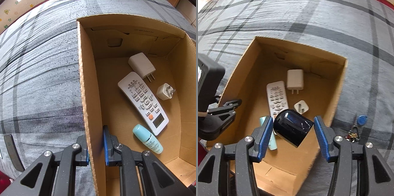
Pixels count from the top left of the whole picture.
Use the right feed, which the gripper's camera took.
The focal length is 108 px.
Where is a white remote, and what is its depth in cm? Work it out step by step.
Location: (276, 98)
Opposite edges: (267, 101), (287, 98)
Apparent span = √((287 − 267)² + (101 − 98)²) = 20 px
Physical span ≈ 5.0 cm
Depth = focal length × physical span ÷ apparent span = 108 × 5.0 ÷ 20 = 27.0 cm
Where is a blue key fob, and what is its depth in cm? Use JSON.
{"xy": [361, 119], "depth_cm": 24.0}
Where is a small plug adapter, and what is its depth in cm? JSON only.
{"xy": [301, 107], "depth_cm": 24.9}
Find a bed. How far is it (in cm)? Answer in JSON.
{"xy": [313, 22], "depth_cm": 35.5}
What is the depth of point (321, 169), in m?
0.22
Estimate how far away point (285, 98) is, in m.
0.27
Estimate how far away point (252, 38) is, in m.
0.38
